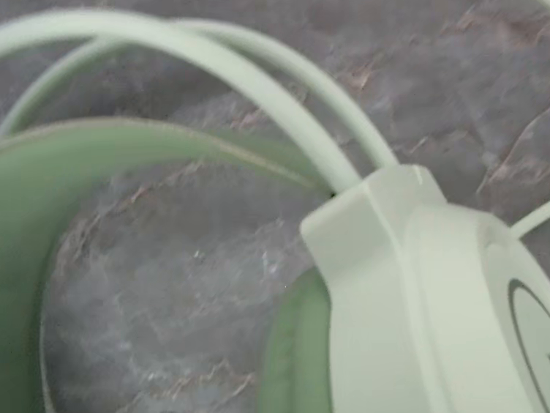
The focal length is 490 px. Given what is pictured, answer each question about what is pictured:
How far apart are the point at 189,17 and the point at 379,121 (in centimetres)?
7.4

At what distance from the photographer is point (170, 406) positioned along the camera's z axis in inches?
7.32

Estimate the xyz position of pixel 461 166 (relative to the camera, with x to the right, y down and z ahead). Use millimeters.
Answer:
(59, -11, 148)

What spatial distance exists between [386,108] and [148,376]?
0.114 metres

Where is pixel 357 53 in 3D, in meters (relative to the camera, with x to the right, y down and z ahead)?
(0.027, -0.048, 0.159)

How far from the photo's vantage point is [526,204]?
0.463 feet

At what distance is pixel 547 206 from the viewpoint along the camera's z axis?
0.138 metres

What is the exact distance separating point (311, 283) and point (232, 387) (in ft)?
0.324

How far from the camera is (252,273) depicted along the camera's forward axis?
17.5 centimetres

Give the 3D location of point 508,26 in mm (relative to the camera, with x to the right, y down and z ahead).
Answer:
(74, -54, 141)

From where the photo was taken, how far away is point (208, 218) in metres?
0.179

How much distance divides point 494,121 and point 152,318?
12.9 cm

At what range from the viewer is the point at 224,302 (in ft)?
0.585

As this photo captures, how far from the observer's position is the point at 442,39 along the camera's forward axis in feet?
0.488

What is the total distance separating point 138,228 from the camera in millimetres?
188

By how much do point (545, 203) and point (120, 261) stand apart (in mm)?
143

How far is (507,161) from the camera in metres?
0.143
